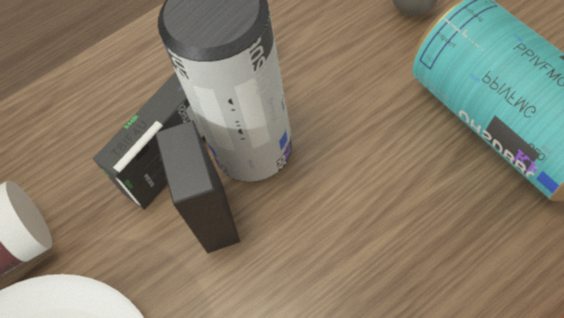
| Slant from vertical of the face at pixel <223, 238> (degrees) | 0 |
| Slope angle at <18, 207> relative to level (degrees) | 90 |
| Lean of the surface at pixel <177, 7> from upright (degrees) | 90 |
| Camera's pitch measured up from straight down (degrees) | 28 |
